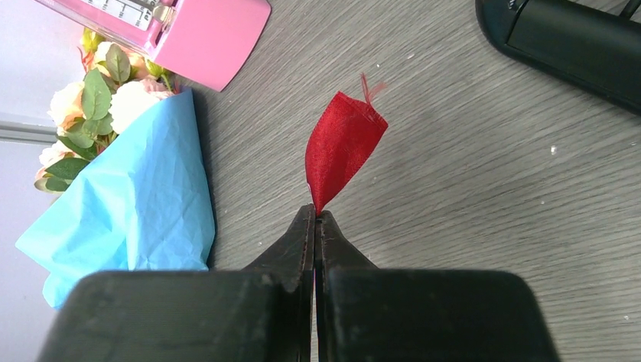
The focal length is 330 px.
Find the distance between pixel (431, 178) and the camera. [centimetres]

Pixel (431, 178) sits about 18.4 cm away.

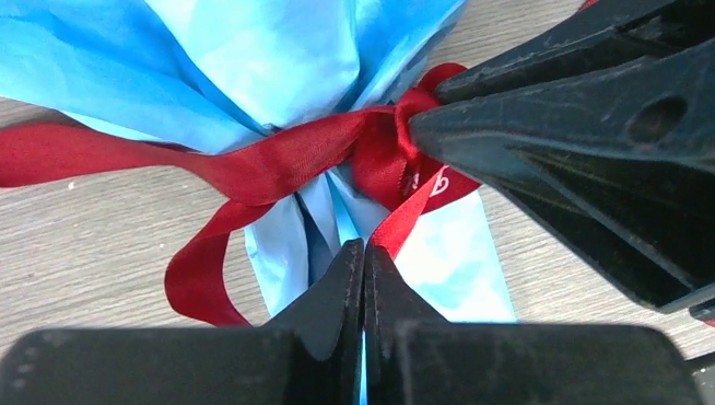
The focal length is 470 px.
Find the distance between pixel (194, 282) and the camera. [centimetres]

Pixel (194, 282) sits about 16.3 cm away.

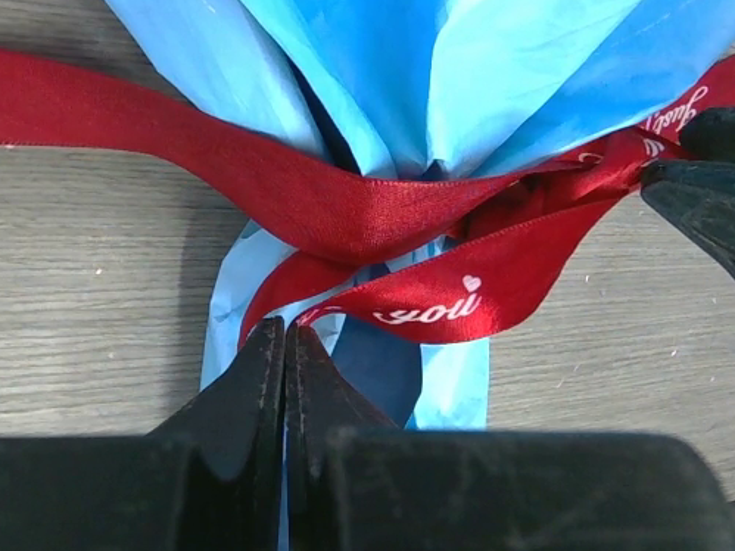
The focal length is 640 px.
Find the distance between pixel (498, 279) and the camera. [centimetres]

Pixel (498, 279) sits about 15.4 cm away.

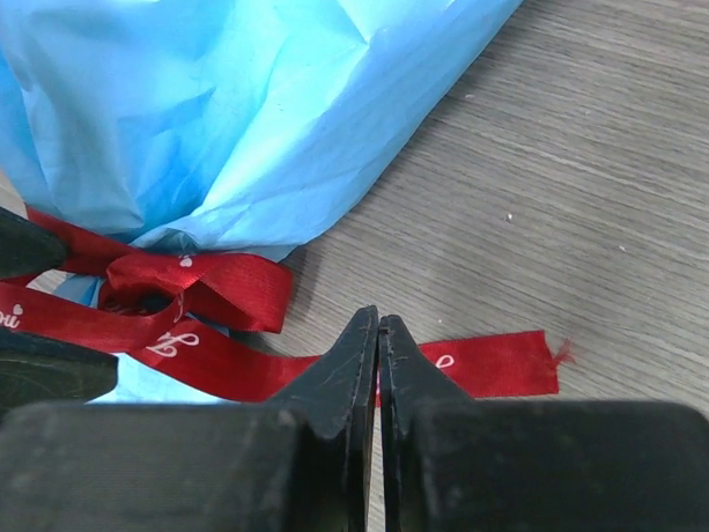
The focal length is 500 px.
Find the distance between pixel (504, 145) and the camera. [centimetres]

Pixel (504, 145) sits about 20.4 cm away.

